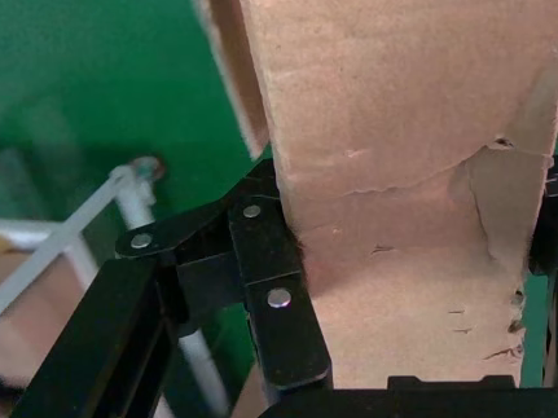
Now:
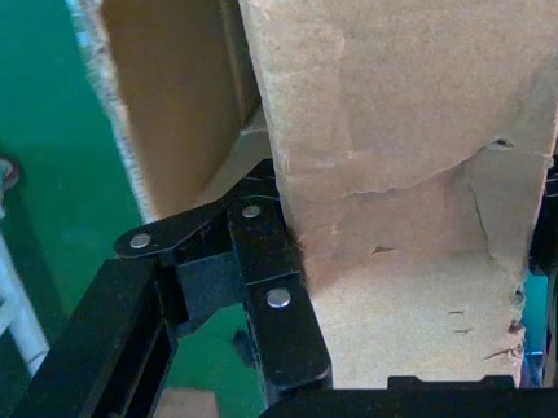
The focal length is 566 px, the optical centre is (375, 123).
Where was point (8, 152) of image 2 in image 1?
[155, 149]
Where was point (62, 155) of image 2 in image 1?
[196, 151]
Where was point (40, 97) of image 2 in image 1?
[177, 101]
